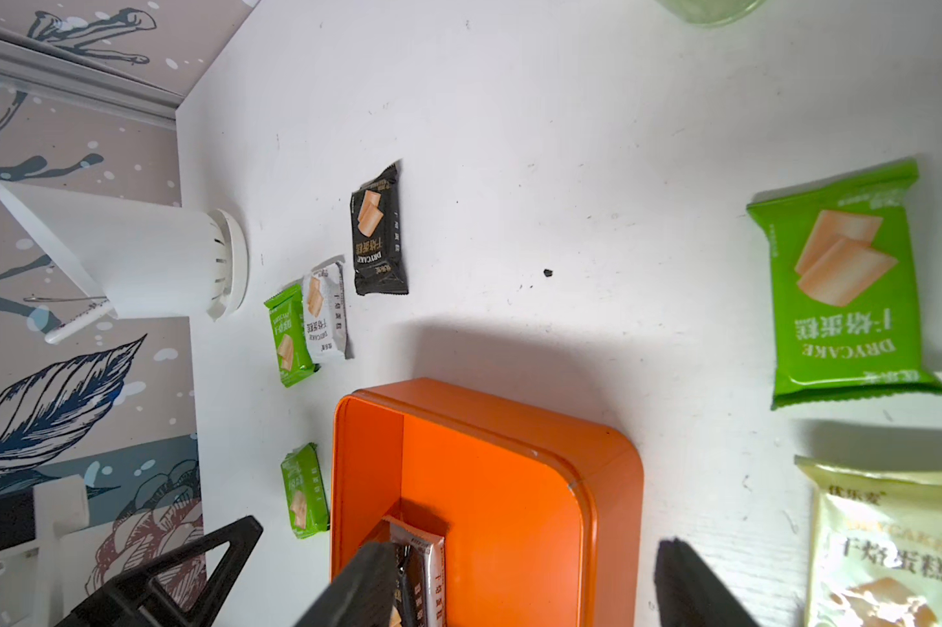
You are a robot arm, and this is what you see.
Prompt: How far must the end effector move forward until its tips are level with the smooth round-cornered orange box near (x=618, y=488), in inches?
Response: 3.1

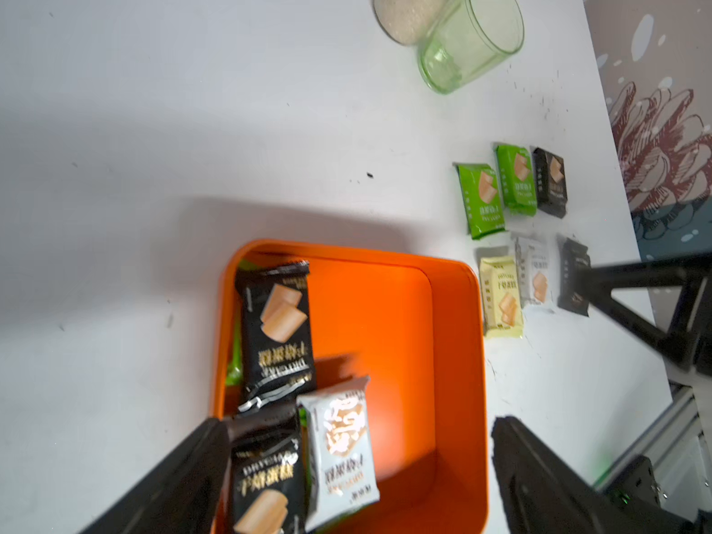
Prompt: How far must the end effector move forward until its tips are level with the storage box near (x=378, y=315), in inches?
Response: 5.8

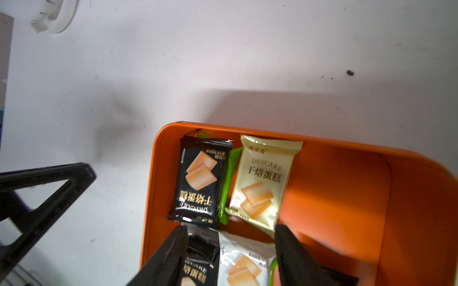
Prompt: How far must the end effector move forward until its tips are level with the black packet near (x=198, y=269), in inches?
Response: 0.7

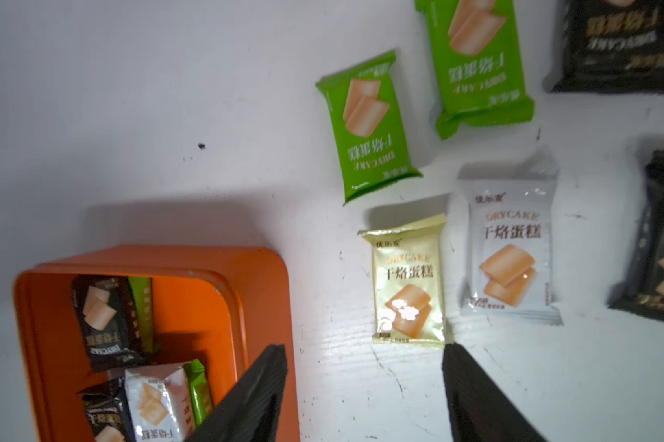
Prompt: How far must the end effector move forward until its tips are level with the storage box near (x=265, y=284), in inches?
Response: 2.8

